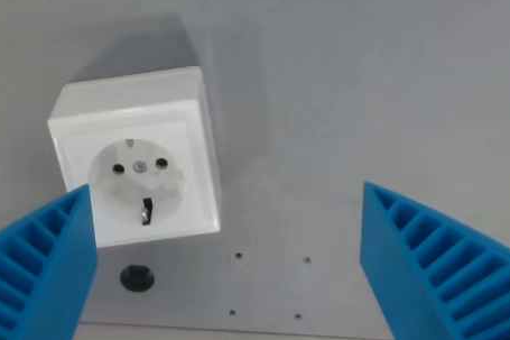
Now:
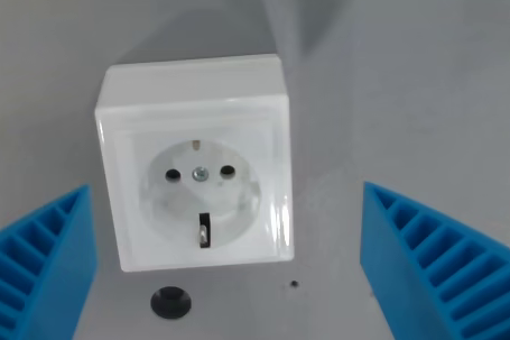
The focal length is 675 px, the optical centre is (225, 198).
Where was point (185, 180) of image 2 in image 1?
[128, 172]
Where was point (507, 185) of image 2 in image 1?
[405, 161]
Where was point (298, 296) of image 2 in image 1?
[243, 267]
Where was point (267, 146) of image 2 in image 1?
[185, 140]
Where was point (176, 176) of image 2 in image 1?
[121, 170]
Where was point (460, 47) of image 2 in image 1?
[348, 50]
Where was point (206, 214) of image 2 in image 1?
[149, 199]
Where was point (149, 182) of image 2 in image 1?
[97, 175]
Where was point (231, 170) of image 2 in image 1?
[164, 161]
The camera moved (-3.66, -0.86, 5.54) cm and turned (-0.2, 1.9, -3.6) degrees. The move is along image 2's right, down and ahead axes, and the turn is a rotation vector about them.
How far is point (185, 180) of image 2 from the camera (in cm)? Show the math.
In image 1: (128, 172)
Lens distortion: small
Without the rotation = (128, 172) rotated by (0.2, -1.9, 3.6) degrees = (107, 163)
Shift in x = 107 − 185 = -78 px
Pixels from centre = 107 − 225 = -118 px
Depth = (focal length × move right − pixels from centre × move ahead) / shift = (675 × (-3.66) − (-118) × 5.54) / (-78) = (-2470.5 − (-653.72)) / (-78) = -1816.78 / (-78) = 23.3 cm
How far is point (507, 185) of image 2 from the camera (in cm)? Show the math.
In image 1: (405, 161)
Lens distortion: small
Without the rotation = (405, 161) rotated by (0.2, -1.9, 3.6) degrees = (383, 170)
Shift in x = 383 − 507 = -124 px
Pixels from centre = 383 − 225 = 158 px
Depth = (focal length × move right − pixels from centre × move ahead) / shift = (675 × (-3.66) − 158 × 5.54) / (-124) = (-2470.5 − 875.32) / (-124) = -3345.82 / (-124) = 27.0 cm
